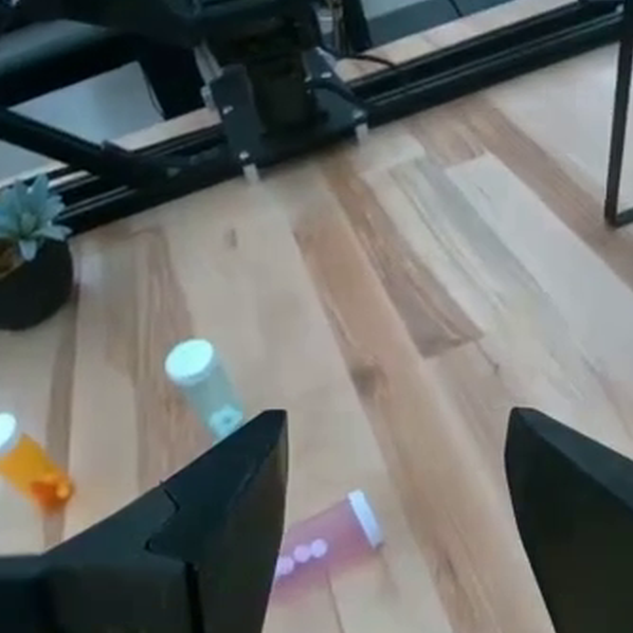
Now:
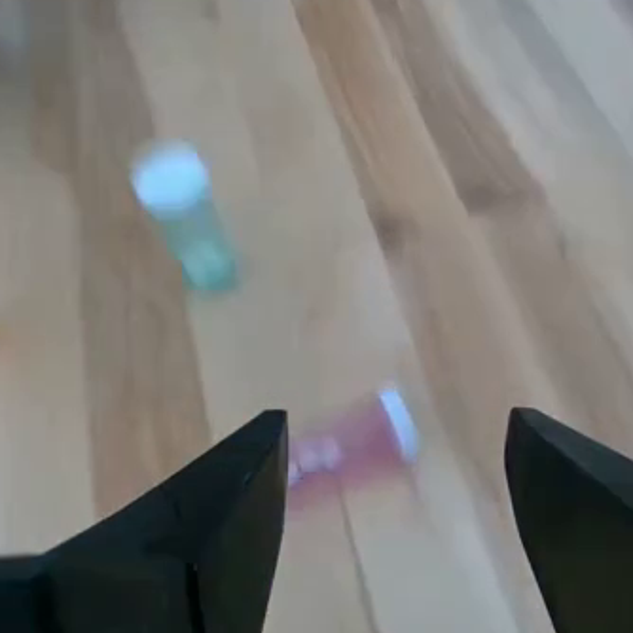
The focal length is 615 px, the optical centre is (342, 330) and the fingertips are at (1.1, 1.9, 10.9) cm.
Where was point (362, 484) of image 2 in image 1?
[344, 571]
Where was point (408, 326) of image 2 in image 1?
[379, 447]
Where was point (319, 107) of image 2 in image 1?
[310, 297]
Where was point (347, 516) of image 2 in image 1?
[333, 596]
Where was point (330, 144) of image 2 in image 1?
[317, 322]
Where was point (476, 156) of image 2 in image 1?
[429, 315]
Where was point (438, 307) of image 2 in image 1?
[401, 431]
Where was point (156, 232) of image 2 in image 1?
[191, 404]
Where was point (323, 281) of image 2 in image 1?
[312, 422]
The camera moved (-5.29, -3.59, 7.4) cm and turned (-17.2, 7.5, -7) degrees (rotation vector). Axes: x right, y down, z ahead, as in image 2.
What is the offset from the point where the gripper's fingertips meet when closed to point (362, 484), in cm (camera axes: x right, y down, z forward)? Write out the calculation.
In image 1: (344, 571)
Lens distortion: small
Corrected for the turn = (344, 571) rotated by (17.2, -7.5, 7) degrees = (248, 371)
Disparity in x = 248 - 362 = -114 px
Pixels from centre = 248 - 342 = -94 px
Depth = (focal length * move right - pixels from centre * move ahead) / disparity = (615 * (-5.29) - (-94) * 7.4) / (-114) = (-3253.35 - (-695.6)) / (-114) = -2557.75 / (-114) = 22.4 cm
Right of the camera = (x - centre x) * depth / focal length = (362 - 342) * 22.4 / 615 = 0.7 cm
Down from the camera = (y - centre y) * depth / focal length = (484 - 330) * 22.4 / 615 = 5.6 cm
Offset = (right, down, depth) - fingertips = (0.7, 5.6, 22.4) - (1.1, 1.9, 10.9) = (-0.4, 3.7, 11.5) cm
Between the fingers? no
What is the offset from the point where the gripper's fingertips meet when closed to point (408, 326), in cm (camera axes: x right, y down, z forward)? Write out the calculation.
In image 1: (379, 447)
Lens distortion: small
Corrected for the turn = (379, 447) rotated by (17.2, -7.5, 7) degrees = (295, 260)
Disparity in x = 295 - 408 = -113 px
Pixels from centre = 295 - 342 = -47 px
Depth = (focal length * move right - pixels from centre * move ahead) / disparity = (615 * (-5.29) - (-47) * 7.4) / (-113) = (-3253.35 - (-347.8)) / (-113) = -2905.55 / (-113) = 25.7 cm
Right of the camera = (x - centre x) * depth / focal length = (408 - 342) * 25.7 / 615 = 2.8 cm
Down from the camera = (y - centre y) * depth / focal length = (326 - 330) * 25.7 / 615 = -0.2 cm
Offset = (right, down, depth) - fingertips = (2.8, -0.2, 25.7) - (1.1, 1.9, 10.9) = (1.7, -2.1, 14.8) cm
Between the fingers? no
